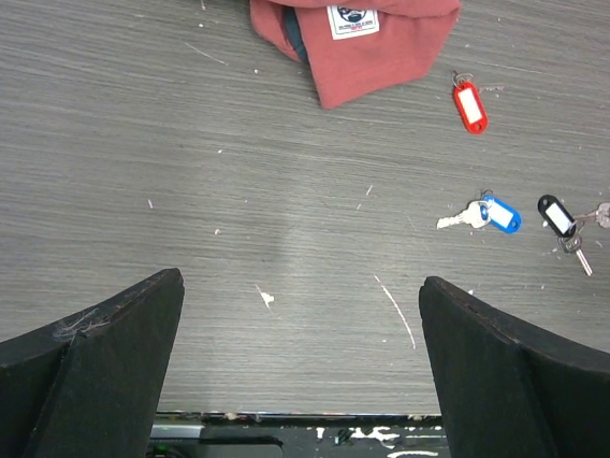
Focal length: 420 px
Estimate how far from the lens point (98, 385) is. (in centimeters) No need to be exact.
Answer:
About 9 centimeters from the camera.
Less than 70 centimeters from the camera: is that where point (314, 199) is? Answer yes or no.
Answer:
Yes
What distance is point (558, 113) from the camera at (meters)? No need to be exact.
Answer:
The camera is 0.40 meters from point (558, 113).
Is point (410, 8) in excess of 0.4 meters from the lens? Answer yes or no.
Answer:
No
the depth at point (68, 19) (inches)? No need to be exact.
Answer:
It's about 13 inches away.
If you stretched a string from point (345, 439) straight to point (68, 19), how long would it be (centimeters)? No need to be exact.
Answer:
I get 41 centimeters.
